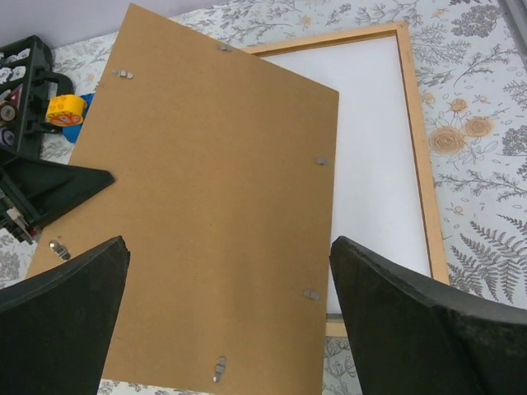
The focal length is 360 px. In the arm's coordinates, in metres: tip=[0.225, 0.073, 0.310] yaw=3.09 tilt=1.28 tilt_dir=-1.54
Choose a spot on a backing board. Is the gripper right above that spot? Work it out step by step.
Backing board: pixel (207, 133)
Going straight down, the gripper lands at: (299, 307)
Error right in the picture ≈ -0.079 m
Error up in the picture ≈ 0.184 m
Picture right, in the arm's axes = (cos(yaw), sin(yaw)) = (cos(3.09), sin(3.09)) = (-0.999, 0.052)
Picture up, in the arm's axes = (-sin(yaw), cos(yaw)) = (-0.052, -0.999)
Move = error right * picture right + error up * picture up = -0.079 * (-0.999, 0.052) + 0.184 * (-0.052, -0.999) = (0.069, -0.188) m
New position = tip + move = (0.225, 0.073) + (0.069, -0.188) = (0.294, -0.115) m
Length of the move = sqrt(0.069^2 + (-0.188)^2) = 0.200 m
Lined up (within 0.02 m)? 0.200 >= 0.02, so no
